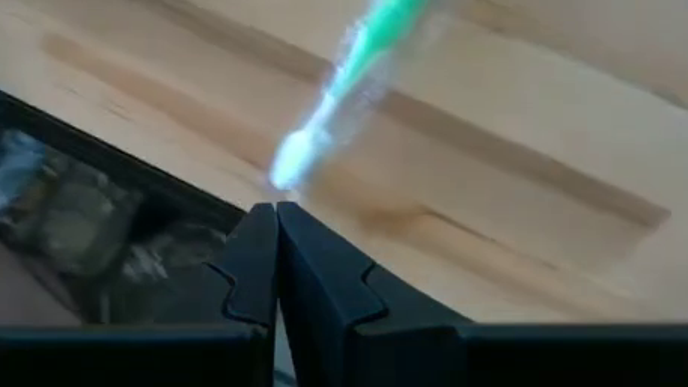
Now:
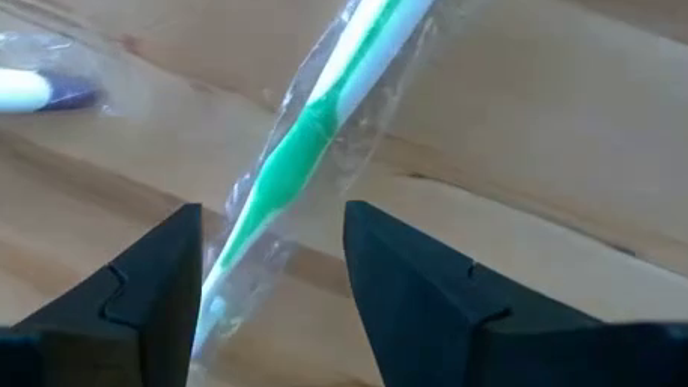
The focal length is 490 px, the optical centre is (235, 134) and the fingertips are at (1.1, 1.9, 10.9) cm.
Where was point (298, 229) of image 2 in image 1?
[391, 72]
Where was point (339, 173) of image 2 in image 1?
[432, 25]
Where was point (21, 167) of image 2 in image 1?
[182, 24]
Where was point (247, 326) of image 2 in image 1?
[344, 157]
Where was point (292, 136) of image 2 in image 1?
out of view
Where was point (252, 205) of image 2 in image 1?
[357, 52]
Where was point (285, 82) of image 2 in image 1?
out of view
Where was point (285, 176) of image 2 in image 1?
[387, 27]
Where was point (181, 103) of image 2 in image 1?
out of view
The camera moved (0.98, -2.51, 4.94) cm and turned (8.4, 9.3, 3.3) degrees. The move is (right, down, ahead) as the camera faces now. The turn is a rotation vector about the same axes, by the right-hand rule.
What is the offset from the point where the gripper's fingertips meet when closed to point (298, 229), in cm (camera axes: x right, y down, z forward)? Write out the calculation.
Match in image 1: (391, 72)
Lens distortion: small
Corrected for the turn = (391, 72) rotated by (-8.4, -9.3, -3.3) degrees = (304, 139)
Parallax in y = 139 - 229 = -90 px
Pixels from centre = 139 - 134 = 5 px
Depth = (focal length × move down - pixels from centre × move ahead) / parallax = (490 × (-2.51) - 5 × 4.94) / (-90) = (-1229.9 - 24.7) / (-90) = -1254.6 / (-90) = 13.9 cm
Right of the camera = (x - centre x) × depth / focal length = (298 - 235) × 13.9 / 490 = 1.8 cm
Down from the camera = (y - centre y) × depth / focal length = (229 - 134) × 13.9 / 490 = 2.7 cm
Offset = (right, down, depth) - fingertips = (1.8, 2.7, 13.9) - (1.1, 1.9, 10.9) = (0.7, 0.8, 3.0) cm
Would closing now pinch that exact spot? no
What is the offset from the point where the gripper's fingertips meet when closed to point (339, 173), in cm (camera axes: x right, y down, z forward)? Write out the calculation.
Match in image 1: (432, 25)
Lens distortion: small
Corrected for the turn = (432, 25) rotated by (-8.4, -9.3, -3.3) degrees = (337, 94)
Parallax in y = 94 - 173 = -79 px
Pixels from centre = 94 - 134 = -40 px
Depth = (focal length × move down - pixels from centre × move ahead) / parallax = (490 × (-2.51) - (-40) × 4.94) / (-79) = (-1229.9 - (-197.6)) / (-79) = -1032.3 / (-79) = 13.1 cm
Right of the camera = (x - centre x) × depth / focal length = (339 - 235) × 13.1 / 490 = 2.8 cm
Down from the camera = (y - centre y) × depth / focal length = (173 - 134) × 13.1 / 490 = 1.0 cm
Offset = (right, down, depth) - fingertips = (2.8, 1.0, 13.1) - (1.1, 1.9, 10.9) = (1.7, -0.9, 2.2) cm
Would closing now pinch that exact spot? no
